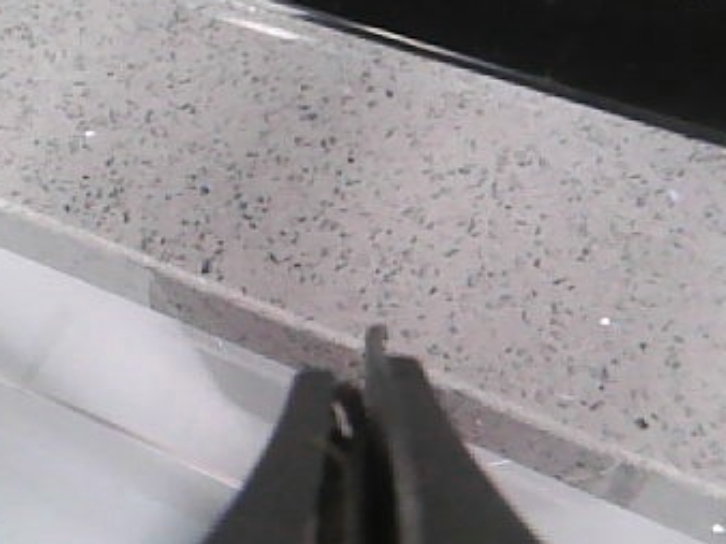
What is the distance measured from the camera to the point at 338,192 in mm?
278

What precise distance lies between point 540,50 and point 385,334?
91 millimetres

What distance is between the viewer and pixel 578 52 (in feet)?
0.937

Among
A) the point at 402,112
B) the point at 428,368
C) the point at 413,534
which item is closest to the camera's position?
the point at 413,534

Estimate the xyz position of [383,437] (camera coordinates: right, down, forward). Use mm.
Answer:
(2, 15, 97)

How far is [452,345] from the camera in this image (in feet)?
0.847

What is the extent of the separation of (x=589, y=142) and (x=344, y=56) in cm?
7.3

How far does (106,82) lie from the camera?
299 mm

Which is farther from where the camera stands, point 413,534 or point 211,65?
point 211,65

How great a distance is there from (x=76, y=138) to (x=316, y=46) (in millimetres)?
73

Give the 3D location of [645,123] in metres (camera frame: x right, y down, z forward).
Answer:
(0.075, -0.039, 0.279)

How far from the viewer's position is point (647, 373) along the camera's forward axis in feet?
0.823

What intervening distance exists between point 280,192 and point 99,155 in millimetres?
53

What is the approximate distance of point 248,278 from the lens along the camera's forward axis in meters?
0.270

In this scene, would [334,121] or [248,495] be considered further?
[334,121]

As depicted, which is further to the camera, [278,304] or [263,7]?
[263,7]

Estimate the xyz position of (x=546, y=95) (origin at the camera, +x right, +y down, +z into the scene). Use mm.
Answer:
(50, -48, 286)

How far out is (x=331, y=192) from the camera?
27.8 cm

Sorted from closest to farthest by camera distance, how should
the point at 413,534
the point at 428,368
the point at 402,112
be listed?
the point at 413,534 < the point at 428,368 < the point at 402,112

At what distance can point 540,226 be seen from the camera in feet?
0.883

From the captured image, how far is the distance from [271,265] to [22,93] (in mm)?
94

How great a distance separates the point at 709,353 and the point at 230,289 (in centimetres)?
11.6

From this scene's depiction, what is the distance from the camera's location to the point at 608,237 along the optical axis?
10.49 inches
